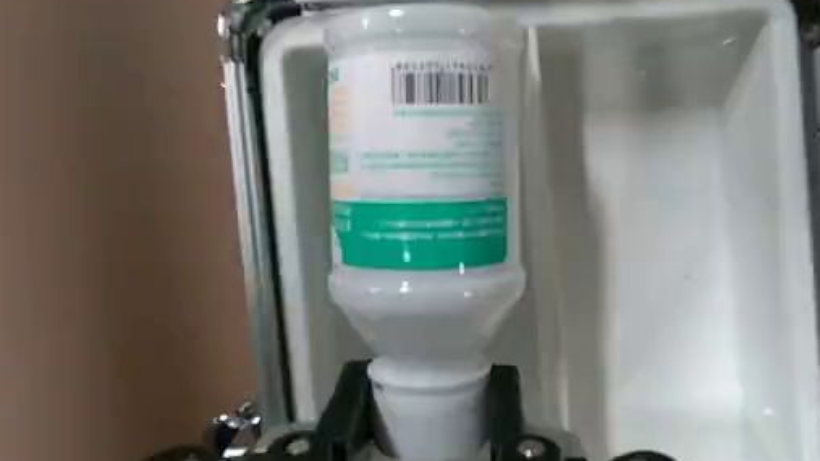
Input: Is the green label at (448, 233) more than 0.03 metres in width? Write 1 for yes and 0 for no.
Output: 0
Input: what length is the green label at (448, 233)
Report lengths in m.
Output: 0.036 metres.
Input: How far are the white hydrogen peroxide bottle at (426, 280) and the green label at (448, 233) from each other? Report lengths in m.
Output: approx 0.010 metres
